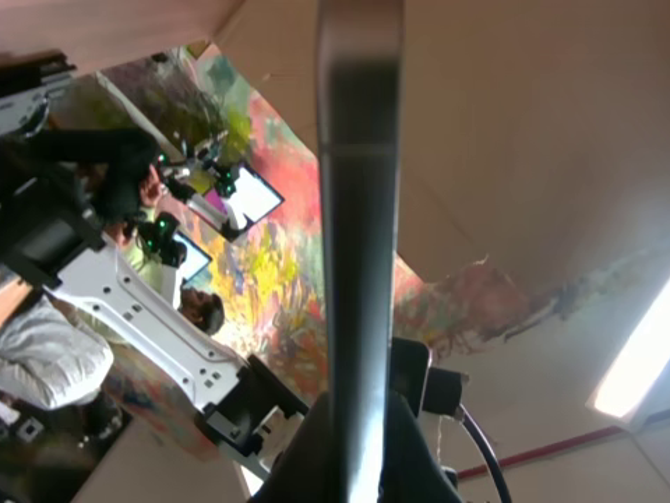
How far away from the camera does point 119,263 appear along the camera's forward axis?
1.376ft

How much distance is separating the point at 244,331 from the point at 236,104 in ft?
5.045

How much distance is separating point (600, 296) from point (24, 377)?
3220 mm

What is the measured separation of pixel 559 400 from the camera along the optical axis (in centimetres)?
245.1

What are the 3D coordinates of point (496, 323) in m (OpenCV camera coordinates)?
(1.114, 0.496, 3.056)

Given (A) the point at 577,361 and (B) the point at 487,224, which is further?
(A) the point at 577,361

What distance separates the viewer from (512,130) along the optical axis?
0.756 m

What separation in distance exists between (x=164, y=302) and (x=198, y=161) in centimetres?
204.9

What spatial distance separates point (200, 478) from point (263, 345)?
1.584 m

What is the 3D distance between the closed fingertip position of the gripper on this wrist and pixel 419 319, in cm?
317.7

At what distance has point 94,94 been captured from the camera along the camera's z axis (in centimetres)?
228.9

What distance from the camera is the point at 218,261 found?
2921mm

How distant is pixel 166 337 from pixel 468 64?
0.609 m

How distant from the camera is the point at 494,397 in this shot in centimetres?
279.8

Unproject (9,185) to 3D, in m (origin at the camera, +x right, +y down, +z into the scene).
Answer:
(-0.276, -0.056, 0.398)

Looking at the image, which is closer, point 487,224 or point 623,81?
point 623,81

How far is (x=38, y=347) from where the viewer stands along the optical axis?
243.5 centimetres

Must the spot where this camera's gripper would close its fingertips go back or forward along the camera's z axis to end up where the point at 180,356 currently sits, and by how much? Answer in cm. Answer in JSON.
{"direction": "forward", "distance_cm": 35.1}

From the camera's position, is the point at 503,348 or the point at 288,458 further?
the point at 503,348

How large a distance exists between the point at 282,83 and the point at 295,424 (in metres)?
0.609

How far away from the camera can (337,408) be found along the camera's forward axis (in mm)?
68

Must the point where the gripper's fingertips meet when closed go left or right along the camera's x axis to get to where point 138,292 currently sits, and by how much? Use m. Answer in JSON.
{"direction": "left", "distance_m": 0.185}

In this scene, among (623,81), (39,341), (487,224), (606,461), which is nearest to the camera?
(623,81)

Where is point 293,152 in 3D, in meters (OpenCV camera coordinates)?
(-0.220, -0.536, 2.487)

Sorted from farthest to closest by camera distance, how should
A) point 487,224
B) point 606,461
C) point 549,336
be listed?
point 549,336
point 606,461
point 487,224

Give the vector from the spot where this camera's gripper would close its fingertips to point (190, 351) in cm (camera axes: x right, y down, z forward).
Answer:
(-14.5, 6.3, 35.5)

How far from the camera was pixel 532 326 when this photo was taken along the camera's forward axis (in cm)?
292.7
